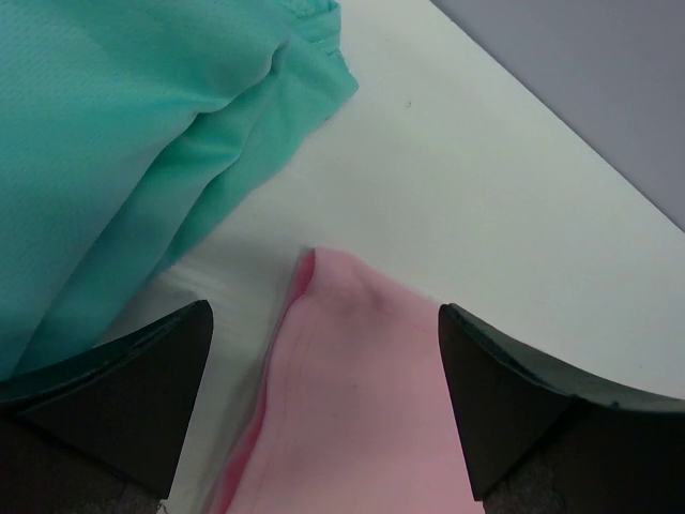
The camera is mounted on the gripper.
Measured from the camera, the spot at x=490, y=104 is 0.227 m away.
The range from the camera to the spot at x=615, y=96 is 0.214 m.
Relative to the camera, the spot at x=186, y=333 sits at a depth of 0.125 m.
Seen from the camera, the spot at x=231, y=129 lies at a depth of 0.144 m.
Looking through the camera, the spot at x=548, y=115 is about 0.246 m away.
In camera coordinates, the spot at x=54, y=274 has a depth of 0.102 m.
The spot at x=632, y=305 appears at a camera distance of 0.290 m.
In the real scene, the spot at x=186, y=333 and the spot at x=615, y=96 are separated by 0.233 m, point to point.
